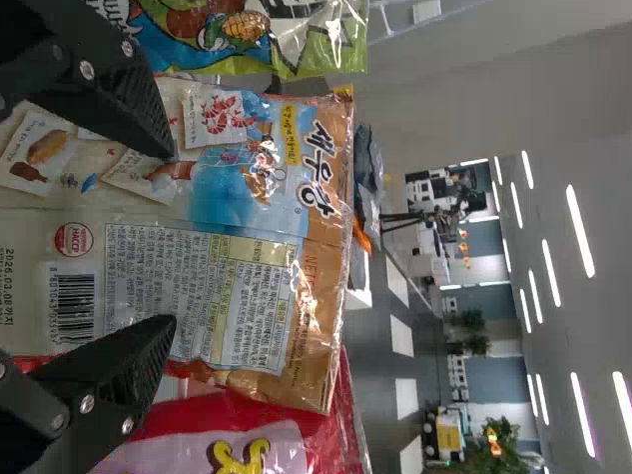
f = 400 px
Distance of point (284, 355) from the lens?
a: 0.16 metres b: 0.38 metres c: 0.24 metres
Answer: a
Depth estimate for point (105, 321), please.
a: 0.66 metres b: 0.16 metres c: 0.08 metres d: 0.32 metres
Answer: b
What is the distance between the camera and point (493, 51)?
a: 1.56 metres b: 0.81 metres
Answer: a
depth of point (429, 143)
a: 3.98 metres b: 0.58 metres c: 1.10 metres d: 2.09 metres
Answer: d
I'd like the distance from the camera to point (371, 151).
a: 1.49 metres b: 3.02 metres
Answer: a
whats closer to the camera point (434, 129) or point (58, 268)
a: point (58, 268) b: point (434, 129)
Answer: a
